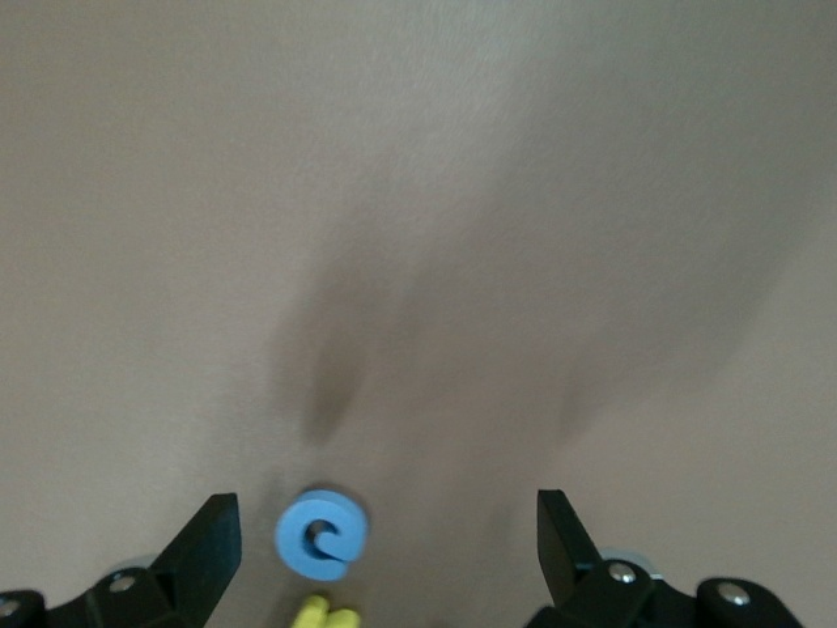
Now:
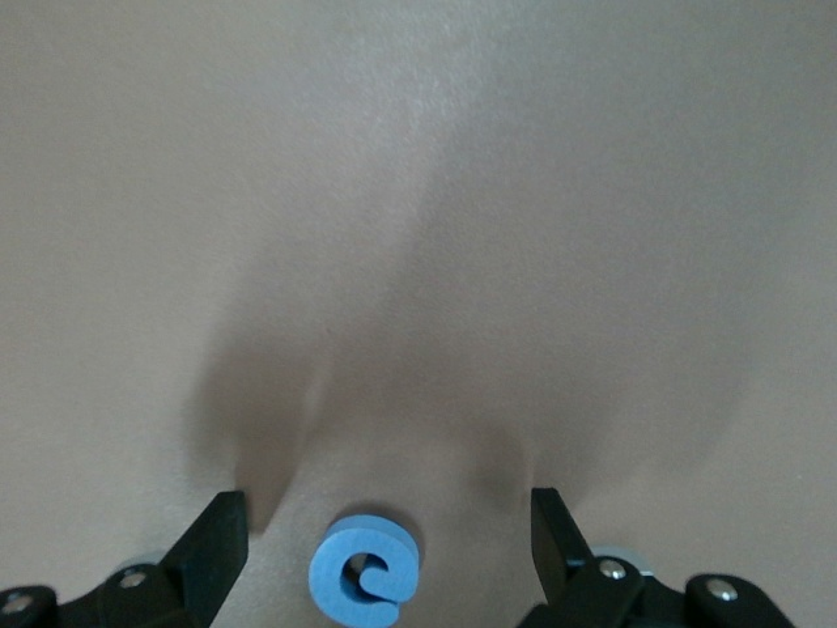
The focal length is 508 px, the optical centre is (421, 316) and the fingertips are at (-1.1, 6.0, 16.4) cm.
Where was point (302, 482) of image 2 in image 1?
[278, 459]
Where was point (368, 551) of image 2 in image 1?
[325, 519]
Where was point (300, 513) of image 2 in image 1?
[273, 483]
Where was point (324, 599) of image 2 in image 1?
[287, 553]
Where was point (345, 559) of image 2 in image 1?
[308, 523]
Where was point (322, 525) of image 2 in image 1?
[291, 494]
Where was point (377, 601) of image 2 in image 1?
[328, 558]
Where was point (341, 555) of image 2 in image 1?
[305, 520]
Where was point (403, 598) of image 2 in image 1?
[349, 558]
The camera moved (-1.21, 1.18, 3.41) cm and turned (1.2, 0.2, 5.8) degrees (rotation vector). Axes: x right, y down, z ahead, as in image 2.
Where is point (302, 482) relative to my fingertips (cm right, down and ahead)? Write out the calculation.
In image 1: (278, 459)
Lens distortion: small
Without the rotation = (278, 459) rotated by (-1.2, -0.2, -5.8) degrees = (291, 485)
Parallax in x = 291 − 302 = -11 px
Pixels from centre = 291 − 421 = -130 px
Depth = (focal length × move right − pixels from centre × move ahead) ÷ parallax = (508 × (-1.21) − (-130) × 3.41) ÷ (-11) = (-614.68 − (-443.3)) ÷ (-11) = -171.38 ÷ (-11) = 15.6 cm
Right of the camera = (x − centre x) × depth ÷ focal length = (302 − 421) × 15.6 ÷ 508 = -3.7 cm
Down from the camera = (y − centre y) × depth ÷ focal length = (482 − 316) × 15.6 ÷ 508 = 5.1 cm
From the fingertips = (right, down, depth) − fingertips = (-3.7, 5.1, 15.6) − (-1.1, 6.0, 16.4) = (-2.6, -0.9, -0.8) cm
Between the fingers? maybe
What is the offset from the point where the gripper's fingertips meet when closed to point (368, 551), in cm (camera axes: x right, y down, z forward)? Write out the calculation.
In image 1: (325, 519)
Lens distortion: small
Without the rotation = (325, 519) rotated by (-1.2, -0.2, -5.8) degrees = (344, 540)
Parallax in x = 344 − 368 = -24 px
Pixels from centre = 344 − 421 = -77 px
Depth = (focal length × move right − pixels from centre × move ahead) ÷ parallax = (508 × (-1.21) − (-77) × 3.41) ÷ (-24) = (-614.68 − (-262.57)) ÷ (-24) = -352.11 ÷ (-24) = 14.7 cm
Right of the camera = (x − centre x) × depth ÷ focal length = (368 − 421) × 14.7 ÷ 508 = -1.5 cm
Down from the camera = (y − centre y) × depth ÷ focal length = (551 − 316) × 14.7 ÷ 508 = 6.8 cm
From the fingertips = (right, down, depth) − fingertips = (-1.5, 6.8, 14.7) − (-1.1, 6.0, 16.4) = (-0.4, 0.8, -1.7) cm
Between the fingers? yes
